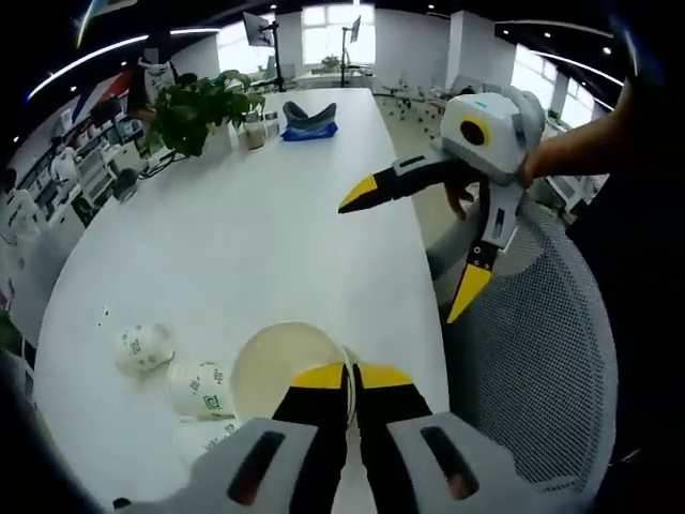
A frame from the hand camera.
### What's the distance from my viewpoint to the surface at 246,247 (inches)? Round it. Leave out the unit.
14

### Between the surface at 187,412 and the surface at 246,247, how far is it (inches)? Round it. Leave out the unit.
10

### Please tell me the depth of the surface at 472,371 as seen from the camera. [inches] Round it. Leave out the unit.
9

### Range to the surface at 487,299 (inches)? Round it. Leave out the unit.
10

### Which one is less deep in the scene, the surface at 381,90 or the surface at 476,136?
surface at 476,136

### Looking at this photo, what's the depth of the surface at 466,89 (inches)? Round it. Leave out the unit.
81

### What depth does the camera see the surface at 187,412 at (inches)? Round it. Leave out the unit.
6

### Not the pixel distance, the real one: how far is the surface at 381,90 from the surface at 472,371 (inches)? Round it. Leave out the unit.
210

